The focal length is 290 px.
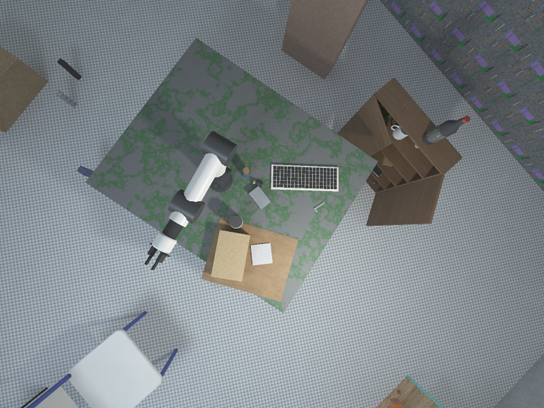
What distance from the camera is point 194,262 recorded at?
7.782 feet

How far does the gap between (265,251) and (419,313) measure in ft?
5.800

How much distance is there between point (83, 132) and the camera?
2.389m

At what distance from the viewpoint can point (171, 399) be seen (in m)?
2.266

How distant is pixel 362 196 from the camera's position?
2.540 meters

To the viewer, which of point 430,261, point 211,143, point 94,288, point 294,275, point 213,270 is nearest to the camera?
point 211,143

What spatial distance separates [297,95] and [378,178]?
3.277 feet

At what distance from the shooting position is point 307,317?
7.902ft

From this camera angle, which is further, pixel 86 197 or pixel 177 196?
pixel 86 197

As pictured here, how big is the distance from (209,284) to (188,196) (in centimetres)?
144.4

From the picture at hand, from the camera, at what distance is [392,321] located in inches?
97.04

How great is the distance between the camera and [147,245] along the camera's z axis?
235.3cm

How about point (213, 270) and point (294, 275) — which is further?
point (294, 275)

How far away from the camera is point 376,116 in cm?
171.7

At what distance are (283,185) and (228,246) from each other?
0.415 metres

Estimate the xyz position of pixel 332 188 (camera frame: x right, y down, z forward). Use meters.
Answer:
(0.317, -0.081, 1.547)

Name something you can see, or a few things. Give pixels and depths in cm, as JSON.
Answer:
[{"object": "block", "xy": [259, 197], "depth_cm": 148.8}, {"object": "jar", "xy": [236, 222], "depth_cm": 138.7}, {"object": "keyboard", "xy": [304, 177], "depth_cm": 154.3}, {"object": "tile", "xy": [261, 253], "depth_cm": 149.2}]

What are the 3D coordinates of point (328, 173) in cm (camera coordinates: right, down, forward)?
(30.0, -16.0, 155.2)
